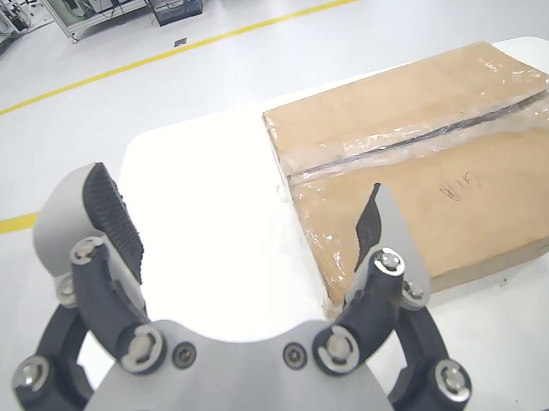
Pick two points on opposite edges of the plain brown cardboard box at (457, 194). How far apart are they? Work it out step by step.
Physical span ≈ 12.9 cm
Endpoints: (437, 137), (487, 274)
Span in pixels = √((487 - 437)² + (274 - 137)²) = 146 px
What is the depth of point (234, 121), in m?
0.597
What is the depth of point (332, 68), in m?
1.552
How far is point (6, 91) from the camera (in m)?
2.754
